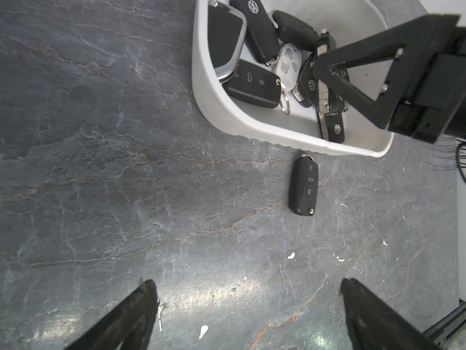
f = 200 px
Seen from the wrist camera, the white storage box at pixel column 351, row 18 sits off the gripper axis vertically, at 14.1 centimeters up.
From the fingertips, the distance to the black key at pixel column 302, row 196 comes to 14.6 centimeters.
The lateral move that lines the hand up with the white storage box is 12.4 centimeters to the right.
The axial distance from the jaws to the white storage box is 22.8 centimeters.
